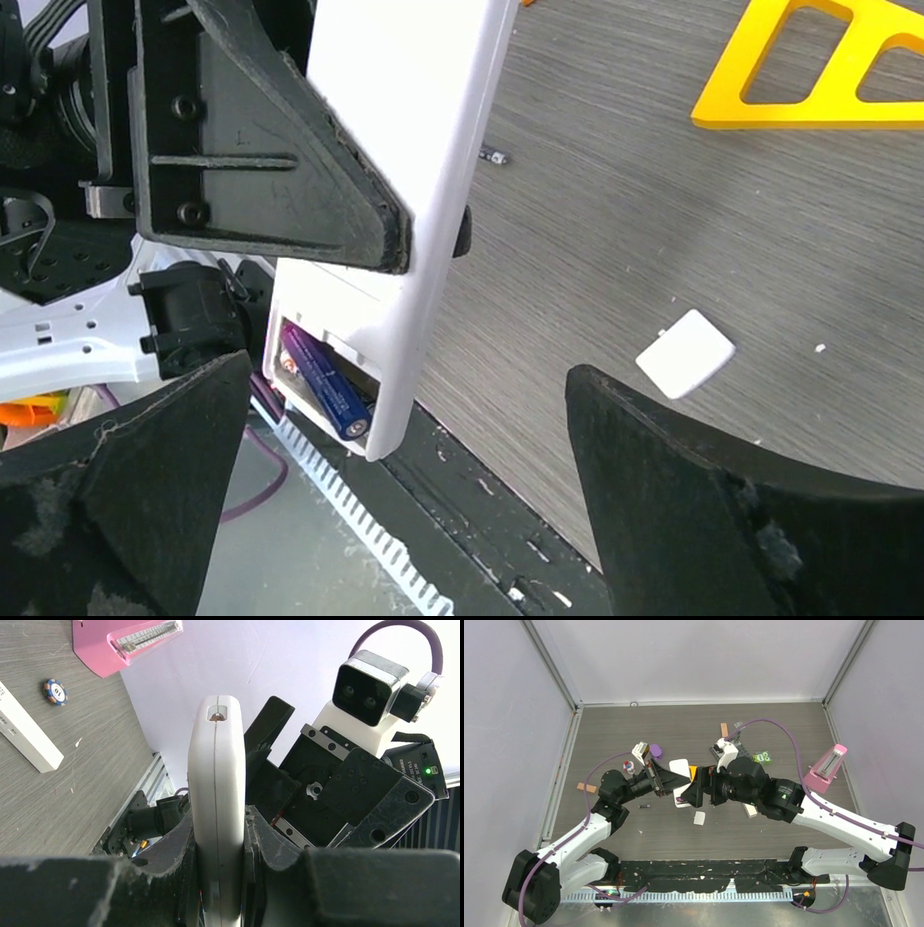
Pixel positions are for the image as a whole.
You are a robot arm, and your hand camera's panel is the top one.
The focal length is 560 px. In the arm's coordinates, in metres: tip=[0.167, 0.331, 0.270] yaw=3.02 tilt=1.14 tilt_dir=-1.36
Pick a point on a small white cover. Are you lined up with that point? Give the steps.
Small white cover: at (683, 353)
Going straight down, the gripper lands at: (404, 372)
Gap right in the picture ≈ 0.025 m
Gap up in the picture ≈ 0.019 m
Picture right, in the arm's axes = (cos(yaw), sin(yaw)) = (cos(3.02), sin(3.02)) = (-0.993, 0.121)
Picture up, in the arm's axes = (-sin(yaw), cos(yaw)) = (-0.121, -0.993)
Move = gap right × picture right + gap up × picture up = 0.025 × (-0.993, 0.121) + 0.019 × (-0.121, -0.993) = (-0.027, -0.016) m
New position = tip + move = (0.167, 0.331) + (-0.027, -0.016) = (0.140, 0.315) m
Length of the move = √((-0.027)² + (-0.016)²) = 0.031 m
Lined up (within 0.02 m)? 0.031 ≥ 0.02, so no
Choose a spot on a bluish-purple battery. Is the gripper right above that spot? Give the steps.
Bluish-purple battery: at (326, 382)
Going straight down, the gripper lands at: (404, 372)
Gap right in the picture ≈ -0.026 m
Gap up in the picture ≈ -0.002 m
Picture right, in the arm's axes = (cos(yaw), sin(yaw)) = (cos(3.02), sin(3.02)) = (-0.993, 0.121)
Picture up, in the arm's axes = (-sin(yaw), cos(yaw)) = (-0.121, -0.993)
Move = gap right × picture right + gap up × picture up = -0.026 × (-0.993, 0.121) + (-0.002) × (-0.121, -0.993) = (0.026, -0.001) m
New position = tip + move = (0.167, 0.331) + (0.026, -0.001) = (0.193, 0.330) m
Length of the move = √(0.026² + (-0.001)²) = 0.026 m
Lined up (within 0.02 m)? 0.026 ≥ 0.02, so no
